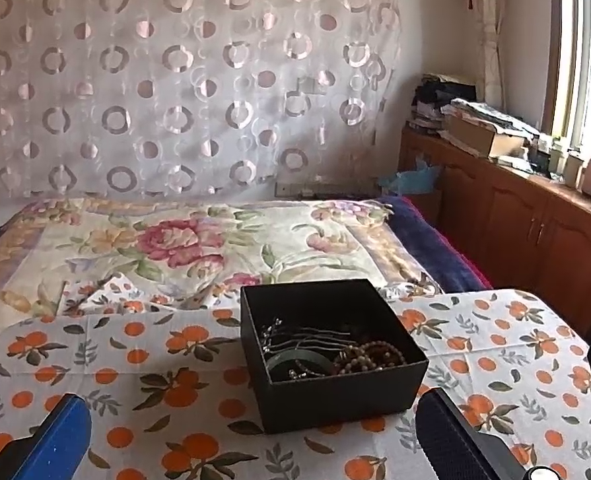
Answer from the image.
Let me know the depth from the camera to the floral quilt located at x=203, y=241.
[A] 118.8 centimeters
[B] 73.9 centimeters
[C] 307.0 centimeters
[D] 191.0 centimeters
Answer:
A
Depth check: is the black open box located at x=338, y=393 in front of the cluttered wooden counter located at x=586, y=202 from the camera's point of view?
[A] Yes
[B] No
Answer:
A
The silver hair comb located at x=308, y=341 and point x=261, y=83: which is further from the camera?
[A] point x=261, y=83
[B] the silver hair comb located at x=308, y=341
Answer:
A
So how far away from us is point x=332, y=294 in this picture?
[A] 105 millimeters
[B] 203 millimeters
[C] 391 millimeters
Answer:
C
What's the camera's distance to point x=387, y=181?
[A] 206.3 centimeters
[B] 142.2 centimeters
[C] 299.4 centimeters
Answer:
A
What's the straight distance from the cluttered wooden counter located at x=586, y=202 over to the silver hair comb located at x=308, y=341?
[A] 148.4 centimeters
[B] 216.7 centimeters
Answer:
A
